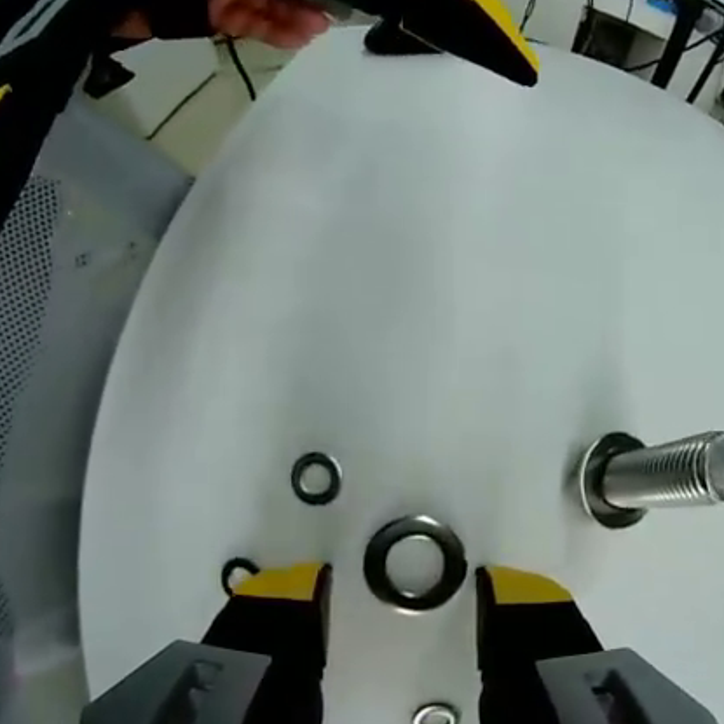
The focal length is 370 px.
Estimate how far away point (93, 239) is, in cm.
13.6
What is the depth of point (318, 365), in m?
0.142
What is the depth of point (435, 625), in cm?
11.8
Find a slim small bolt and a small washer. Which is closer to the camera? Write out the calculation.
Slim small bolt: pixel (628, 477), depth ≈ 9.7 cm
Small washer: pixel (314, 459), depth ≈ 13.3 cm
Depths: 9.7 < 13.3
Closer: slim small bolt
